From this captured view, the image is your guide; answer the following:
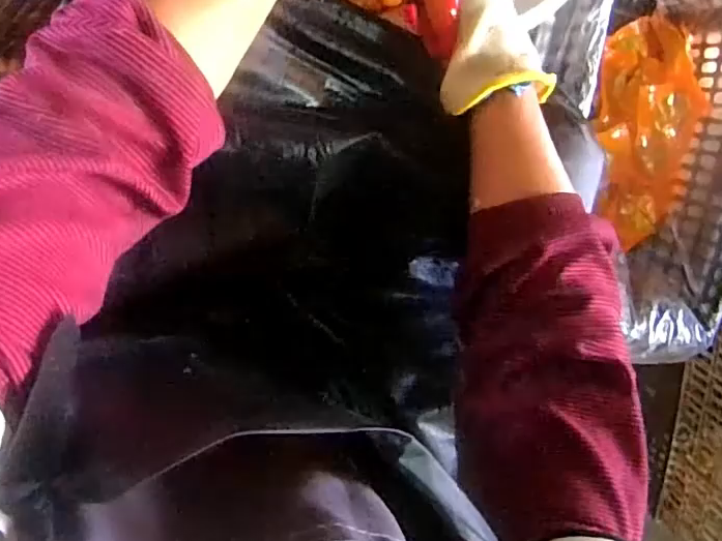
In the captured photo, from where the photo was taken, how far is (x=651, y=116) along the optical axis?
0.76m

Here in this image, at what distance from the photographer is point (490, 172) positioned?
0.35 meters

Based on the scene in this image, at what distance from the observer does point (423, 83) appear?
0.38 metres

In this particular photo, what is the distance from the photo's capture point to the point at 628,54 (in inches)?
29.38

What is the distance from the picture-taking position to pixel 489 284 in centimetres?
35.0

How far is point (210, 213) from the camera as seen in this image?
14.21 inches

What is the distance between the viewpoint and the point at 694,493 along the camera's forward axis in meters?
0.97

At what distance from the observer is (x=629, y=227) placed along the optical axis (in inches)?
31.67

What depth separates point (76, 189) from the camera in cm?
22.9
